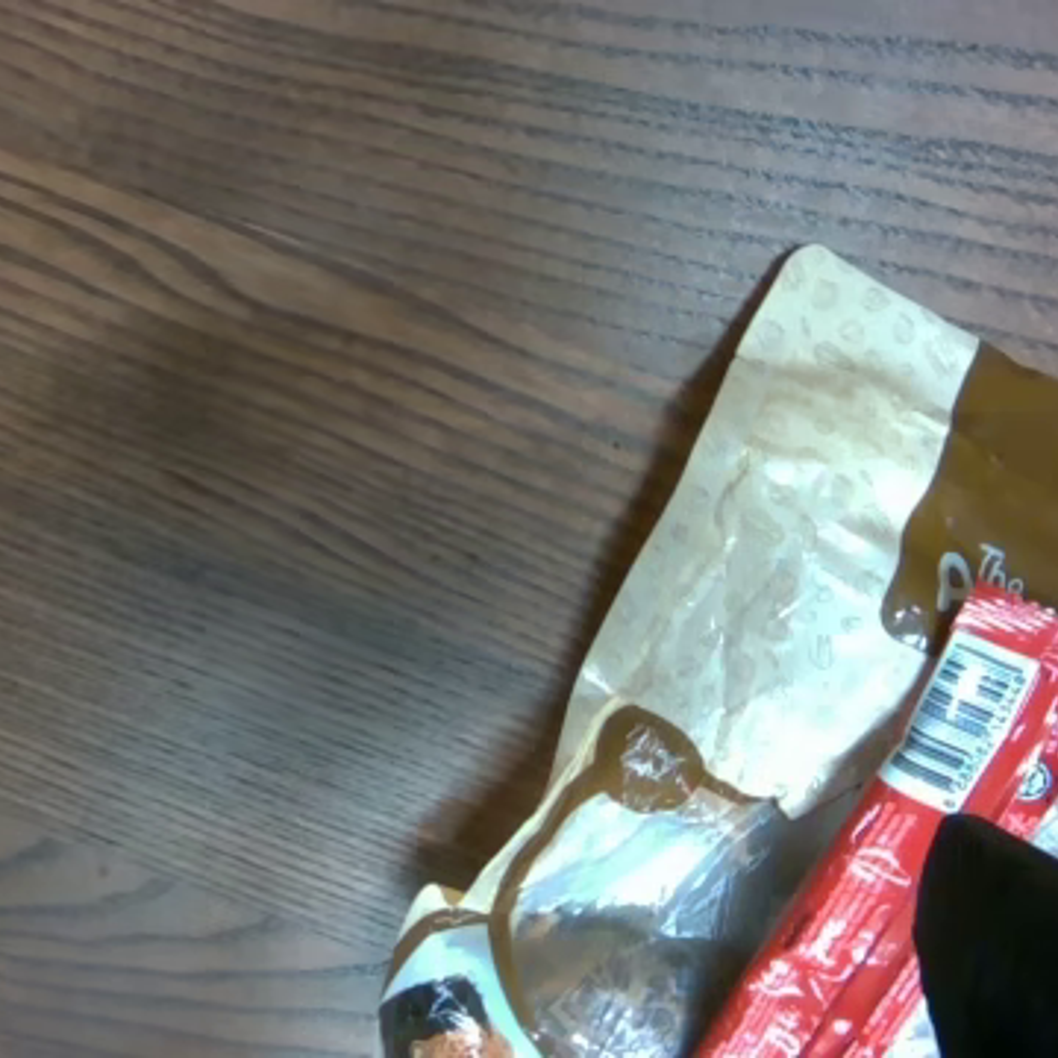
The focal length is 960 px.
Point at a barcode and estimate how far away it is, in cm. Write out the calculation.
Pixel: (971, 700)
Edge pixels: (919, 801), (998, 647)
Span in pixels = sqrt((998 - 919)^2 + (801 - 647)^2) = 173 px
Real span ≈ 3.2 cm
Distance = focal length * real span / span in pixels = 960 * 3.2 / 173 = 17.8 cm
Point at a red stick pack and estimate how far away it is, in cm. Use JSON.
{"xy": [1035, 680], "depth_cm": 17.2}
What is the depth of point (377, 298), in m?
0.202
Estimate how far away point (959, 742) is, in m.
0.175
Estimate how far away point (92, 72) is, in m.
0.195
